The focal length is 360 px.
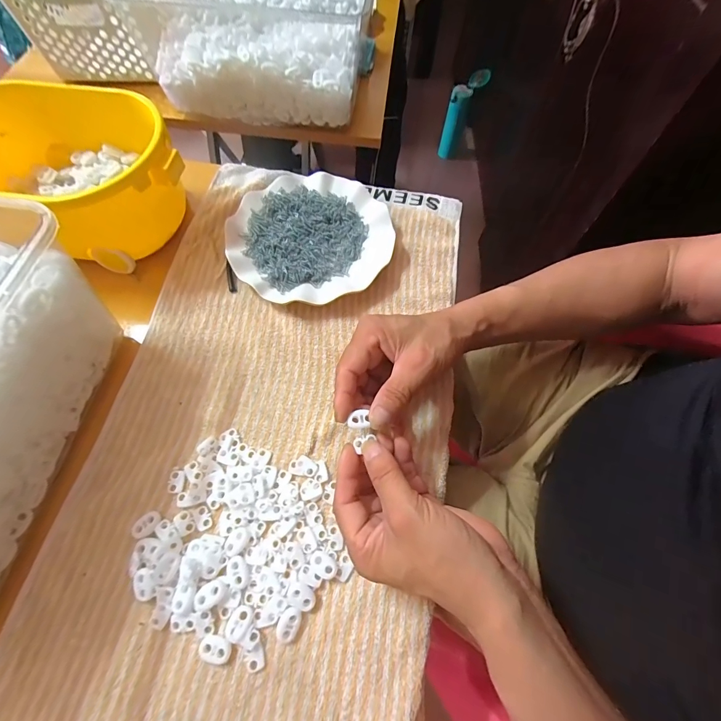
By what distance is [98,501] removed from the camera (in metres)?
0.30

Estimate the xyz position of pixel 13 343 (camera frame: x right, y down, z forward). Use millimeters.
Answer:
(-228, -11, 233)

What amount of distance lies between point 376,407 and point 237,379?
151mm

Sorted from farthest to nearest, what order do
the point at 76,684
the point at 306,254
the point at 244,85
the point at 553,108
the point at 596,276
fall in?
1. the point at 553,108
2. the point at 244,85
3. the point at 306,254
4. the point at 596,276
5. the point at 76,684

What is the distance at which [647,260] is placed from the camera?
12.91 inches

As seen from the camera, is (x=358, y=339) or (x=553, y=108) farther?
(x=553, y=108)

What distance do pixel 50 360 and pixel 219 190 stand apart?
29.3 cm

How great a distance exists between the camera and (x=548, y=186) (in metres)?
1.29

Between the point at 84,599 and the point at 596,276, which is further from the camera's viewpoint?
the point at 596,276

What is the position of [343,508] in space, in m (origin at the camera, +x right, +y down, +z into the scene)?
(-0.012, 0.106, 0.255)

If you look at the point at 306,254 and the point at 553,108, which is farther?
the point at 553,108

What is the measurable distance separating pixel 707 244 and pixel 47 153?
0.70 meters

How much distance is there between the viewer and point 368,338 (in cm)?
28.1

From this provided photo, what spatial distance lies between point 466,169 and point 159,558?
147.2 cm

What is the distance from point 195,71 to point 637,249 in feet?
1.82

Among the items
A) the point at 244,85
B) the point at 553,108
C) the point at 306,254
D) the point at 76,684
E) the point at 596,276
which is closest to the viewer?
the point at 76,684

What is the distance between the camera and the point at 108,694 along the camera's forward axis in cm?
24.6

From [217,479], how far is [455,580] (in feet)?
0.66

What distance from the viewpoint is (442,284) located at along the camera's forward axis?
15.39 inches

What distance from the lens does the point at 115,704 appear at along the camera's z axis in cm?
24.3

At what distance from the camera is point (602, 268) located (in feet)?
1.08

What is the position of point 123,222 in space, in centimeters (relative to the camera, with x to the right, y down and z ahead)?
(-24.5, -14.3, 36.8)

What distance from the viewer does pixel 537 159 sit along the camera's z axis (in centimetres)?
124.1
